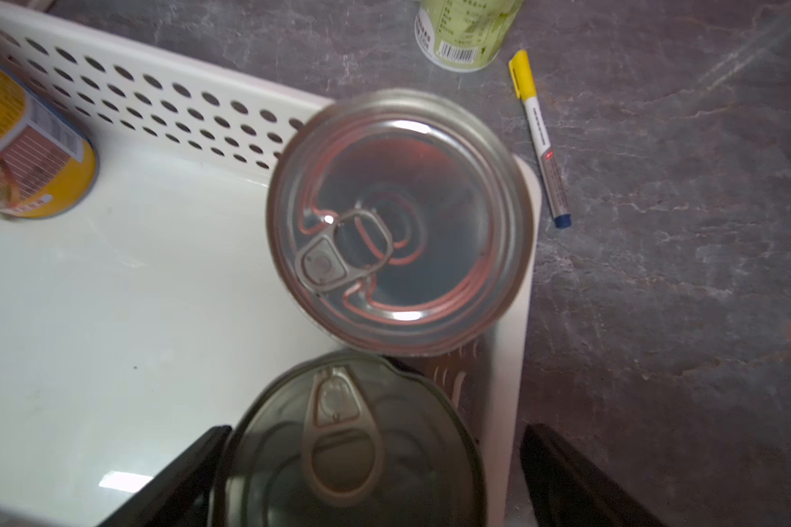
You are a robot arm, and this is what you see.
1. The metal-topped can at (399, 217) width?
3 inches
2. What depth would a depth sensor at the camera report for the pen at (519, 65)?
10 inches
